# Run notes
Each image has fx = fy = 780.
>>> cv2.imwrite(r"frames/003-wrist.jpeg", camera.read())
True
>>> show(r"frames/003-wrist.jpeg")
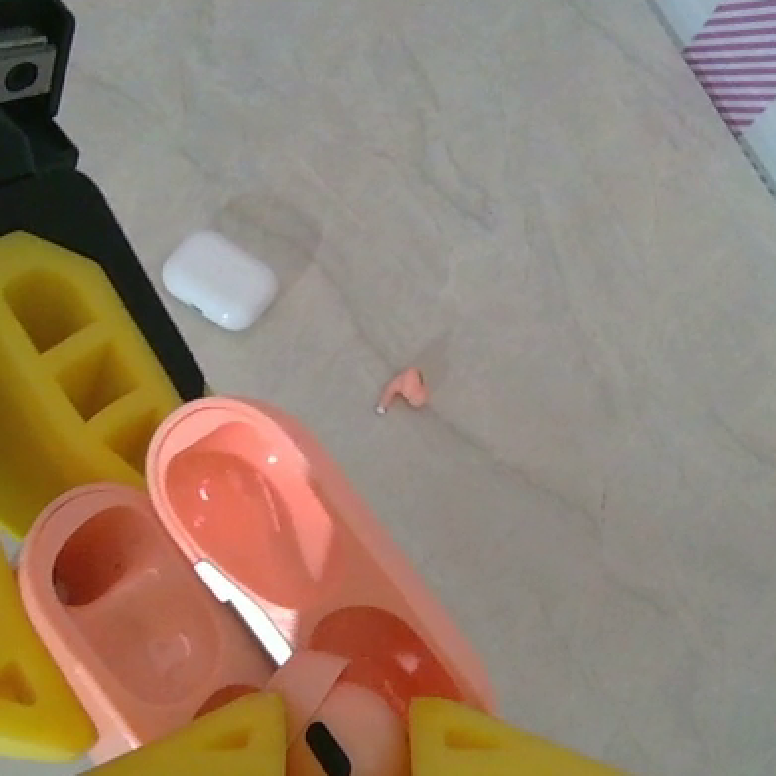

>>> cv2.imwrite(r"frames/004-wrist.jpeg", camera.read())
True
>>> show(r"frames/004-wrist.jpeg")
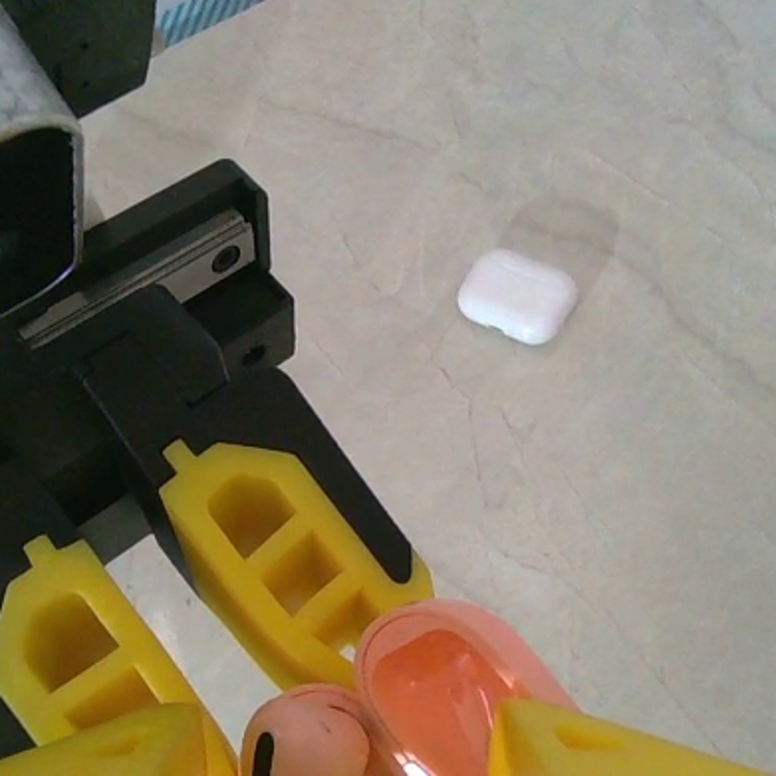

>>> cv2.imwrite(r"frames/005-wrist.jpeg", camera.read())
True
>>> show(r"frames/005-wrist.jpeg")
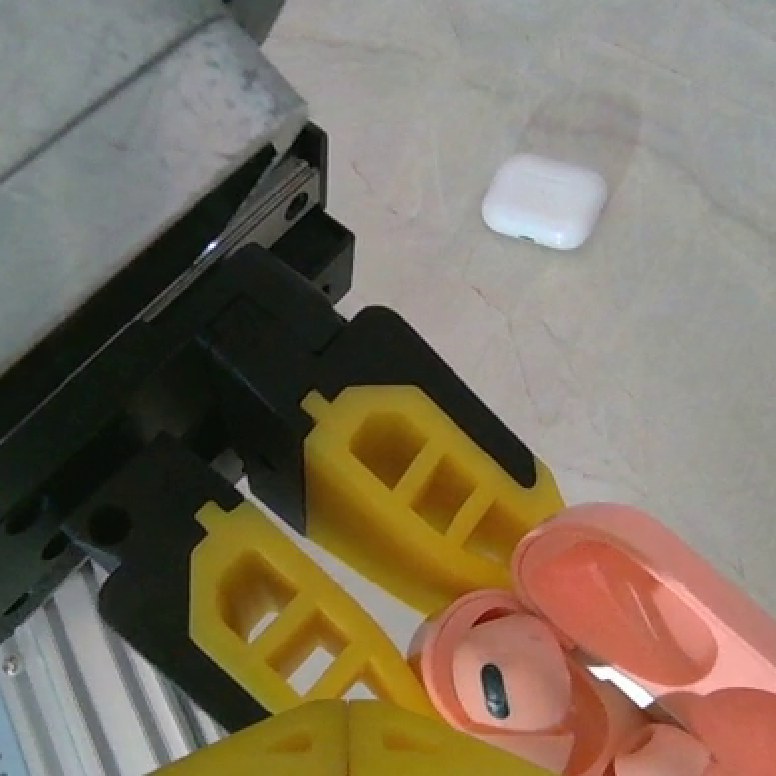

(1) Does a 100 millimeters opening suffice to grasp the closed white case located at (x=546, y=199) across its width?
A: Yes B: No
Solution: A
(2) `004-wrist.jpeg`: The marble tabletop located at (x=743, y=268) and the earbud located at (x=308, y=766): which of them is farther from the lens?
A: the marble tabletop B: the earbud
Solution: A
